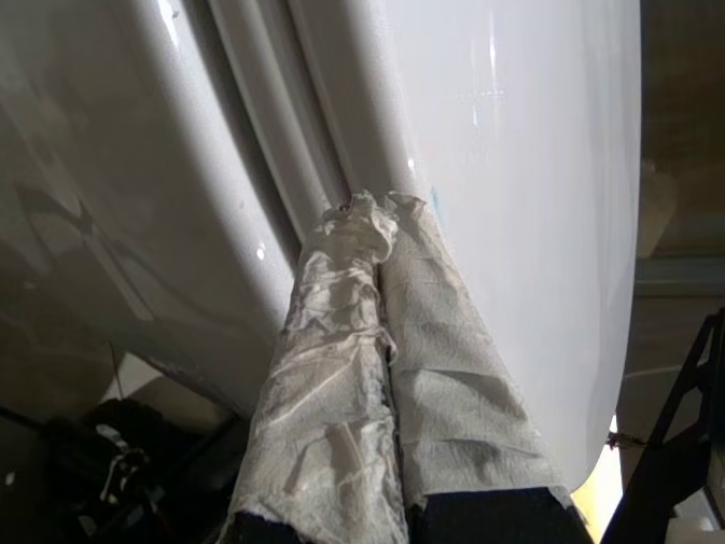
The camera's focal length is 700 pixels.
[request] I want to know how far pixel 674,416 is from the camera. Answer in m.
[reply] About 0.571 m
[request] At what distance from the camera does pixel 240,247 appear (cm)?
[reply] About 15.4 cm
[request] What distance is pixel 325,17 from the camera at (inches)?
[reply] About 5.2 in
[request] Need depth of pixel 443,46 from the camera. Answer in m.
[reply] About 0.158 m
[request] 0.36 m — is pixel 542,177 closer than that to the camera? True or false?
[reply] True
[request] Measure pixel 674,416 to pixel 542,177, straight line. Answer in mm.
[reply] About 415 mm
